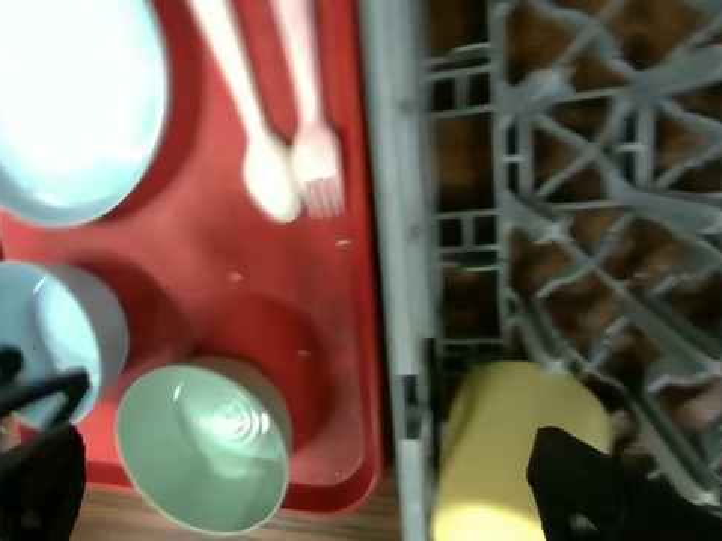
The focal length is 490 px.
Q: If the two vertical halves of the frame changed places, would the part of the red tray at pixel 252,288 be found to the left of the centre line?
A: no
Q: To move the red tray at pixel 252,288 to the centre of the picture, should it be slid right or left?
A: right
